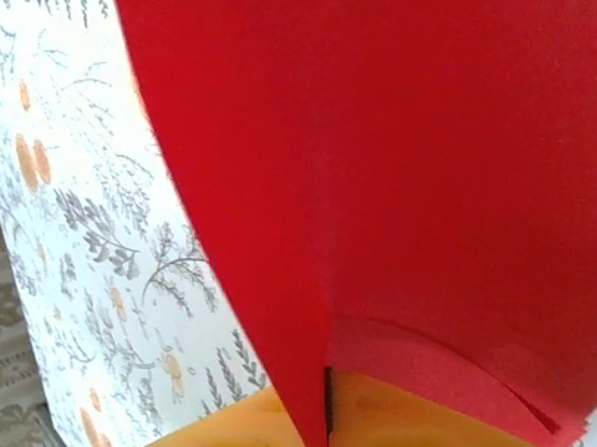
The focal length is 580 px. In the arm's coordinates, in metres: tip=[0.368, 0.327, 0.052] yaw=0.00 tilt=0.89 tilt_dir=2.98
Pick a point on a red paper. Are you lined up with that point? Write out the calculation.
Red paper: pixel (460, 71)
Spot straight below the gripper: (405, 355)
Error right in the image ≈ 0.005 m
Error up in the image ≈ 0.051 m
Image right, in the arm's axes = (cos(yaw), sin(yaw)) = (cos(0.00), sin(0.00)) = (1.000, 0.000)
Image up, in the arm's axes = (-sin(yaw), cos(yaw)) = (0.000, 1.000)
Move = error right × image right + error up × image up = 0.005 × (1.000, 0.000) + 0.051 × (0.000, 1.000) = (0.005, 0.051) m
Goal = tip + move = (0.368, 0.327) + (0.005, 0.051) = (0.373, 0.378) m
Length of the move = √(0.005² + 0.051²) = 0.051 m
Lined up (within 0.02 m)? 0.051 ≥ 0.02, so no
